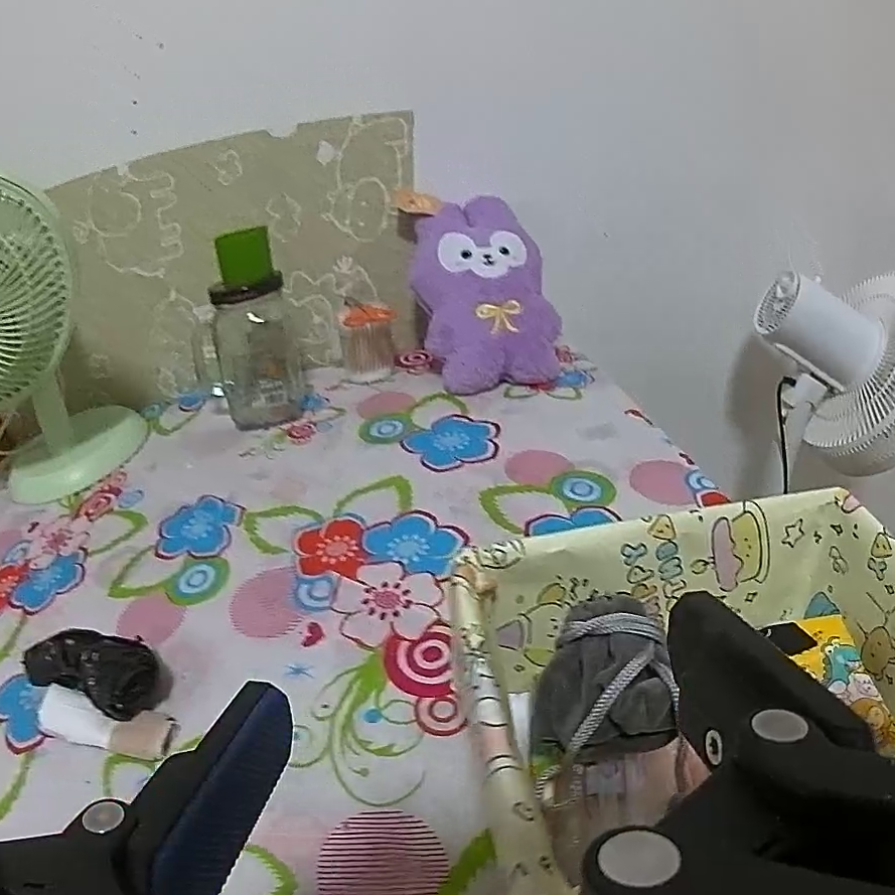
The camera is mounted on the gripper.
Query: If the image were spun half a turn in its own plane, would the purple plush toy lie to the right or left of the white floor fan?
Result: right
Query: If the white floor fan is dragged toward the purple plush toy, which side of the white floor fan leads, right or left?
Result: left
